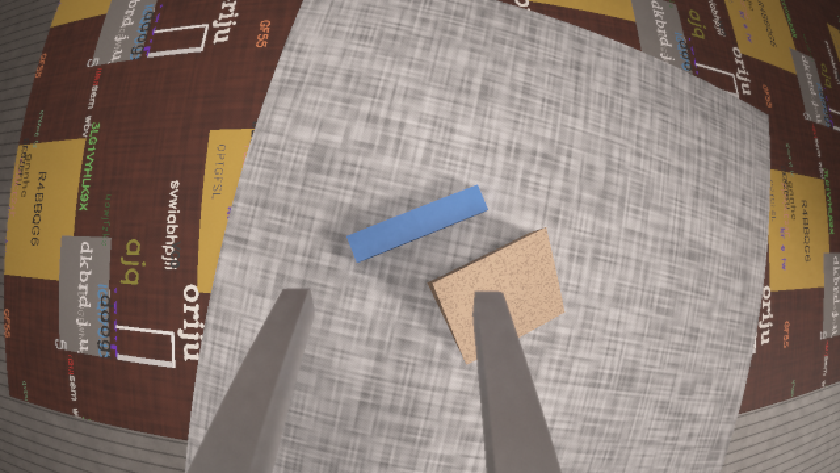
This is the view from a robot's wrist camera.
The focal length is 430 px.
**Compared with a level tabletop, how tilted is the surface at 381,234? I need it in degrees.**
0

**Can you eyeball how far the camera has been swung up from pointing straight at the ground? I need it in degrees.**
7

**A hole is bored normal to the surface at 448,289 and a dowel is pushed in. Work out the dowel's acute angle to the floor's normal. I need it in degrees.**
29

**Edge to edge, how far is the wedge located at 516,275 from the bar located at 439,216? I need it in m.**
0.024

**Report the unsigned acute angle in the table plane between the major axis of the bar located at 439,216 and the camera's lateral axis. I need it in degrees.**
22

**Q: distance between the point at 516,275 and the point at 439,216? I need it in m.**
0.058

